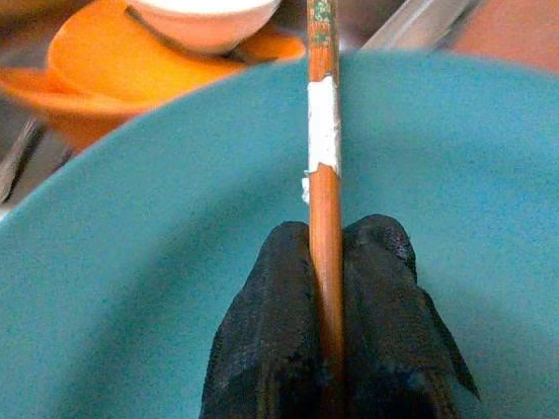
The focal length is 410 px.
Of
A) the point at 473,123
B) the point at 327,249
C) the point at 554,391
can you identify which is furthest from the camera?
the point at 473,123

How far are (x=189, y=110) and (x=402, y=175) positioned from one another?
2.58 inches

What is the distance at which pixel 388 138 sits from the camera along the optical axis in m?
0.12

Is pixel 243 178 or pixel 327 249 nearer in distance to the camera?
pixel 327 249

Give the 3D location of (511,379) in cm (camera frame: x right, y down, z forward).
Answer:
(6.0, 4.3, 10.4)

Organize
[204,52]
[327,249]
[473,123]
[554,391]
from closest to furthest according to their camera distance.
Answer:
[327,249], [554,391], [473,123], [204,52]

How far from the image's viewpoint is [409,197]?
0.403 feet

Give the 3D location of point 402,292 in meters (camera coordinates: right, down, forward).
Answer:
(0.021, 0.014, 0.068)

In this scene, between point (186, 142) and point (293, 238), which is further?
point (186, 142)

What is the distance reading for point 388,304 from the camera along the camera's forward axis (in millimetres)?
66

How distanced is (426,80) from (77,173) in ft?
0.34

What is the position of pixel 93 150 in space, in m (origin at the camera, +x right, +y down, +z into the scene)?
(-0.046, -0.015, 0.100)

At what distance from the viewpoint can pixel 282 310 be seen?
6.5 centimetres

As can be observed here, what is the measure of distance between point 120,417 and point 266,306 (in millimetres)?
49

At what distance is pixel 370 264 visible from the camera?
7.5cm

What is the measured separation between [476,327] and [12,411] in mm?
109

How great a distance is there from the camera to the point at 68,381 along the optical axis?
0.09 metres

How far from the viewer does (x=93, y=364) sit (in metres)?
0.09

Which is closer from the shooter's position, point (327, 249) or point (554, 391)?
point (327, 249)

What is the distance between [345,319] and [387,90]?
0.08 meters

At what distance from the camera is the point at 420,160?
0.404 feet

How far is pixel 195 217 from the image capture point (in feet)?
0.35

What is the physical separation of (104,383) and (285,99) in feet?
0.28
